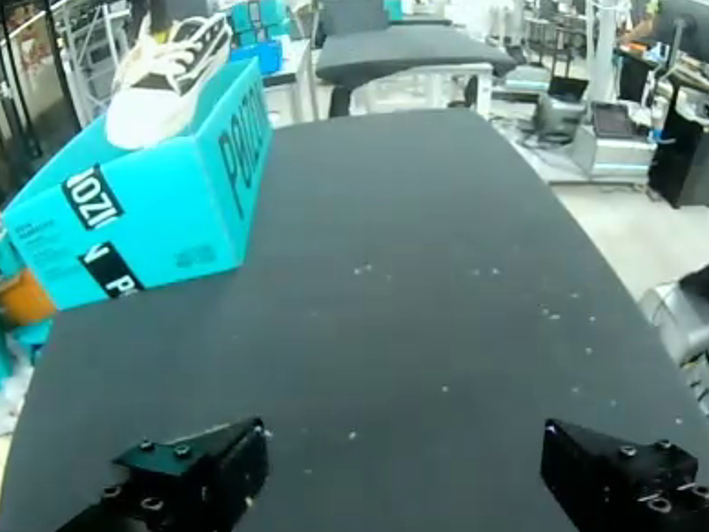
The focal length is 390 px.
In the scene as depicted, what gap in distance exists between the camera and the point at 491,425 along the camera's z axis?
24.4 centimetres

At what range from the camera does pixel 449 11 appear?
13.089 feet

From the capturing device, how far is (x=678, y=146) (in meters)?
1.45

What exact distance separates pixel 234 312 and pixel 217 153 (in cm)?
15.9

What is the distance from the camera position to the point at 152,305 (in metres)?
0.39

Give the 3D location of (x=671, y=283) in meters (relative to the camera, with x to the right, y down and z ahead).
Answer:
(0.887, 0.032, 0.817)

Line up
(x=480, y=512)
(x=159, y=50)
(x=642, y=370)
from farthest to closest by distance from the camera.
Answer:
1. (x=159, y=50)
2. (x=642, y=370)
3. (x=480, y=512)

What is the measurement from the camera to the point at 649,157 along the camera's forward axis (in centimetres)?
160.9

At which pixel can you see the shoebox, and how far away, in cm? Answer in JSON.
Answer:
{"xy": [154, 201], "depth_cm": 33.7}

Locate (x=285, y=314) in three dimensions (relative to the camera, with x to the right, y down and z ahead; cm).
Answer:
(-6.5, 4.4, 35.2)

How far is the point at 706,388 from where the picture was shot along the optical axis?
62.3 cm

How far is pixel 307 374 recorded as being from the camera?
0.30 m

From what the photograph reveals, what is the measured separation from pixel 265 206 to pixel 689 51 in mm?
2372

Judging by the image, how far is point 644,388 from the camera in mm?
237

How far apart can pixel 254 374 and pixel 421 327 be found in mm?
147

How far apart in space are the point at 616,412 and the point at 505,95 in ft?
10.47

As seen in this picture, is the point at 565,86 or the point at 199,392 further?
the point at 565,86

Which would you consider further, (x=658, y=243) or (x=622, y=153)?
(x=622, y=153)
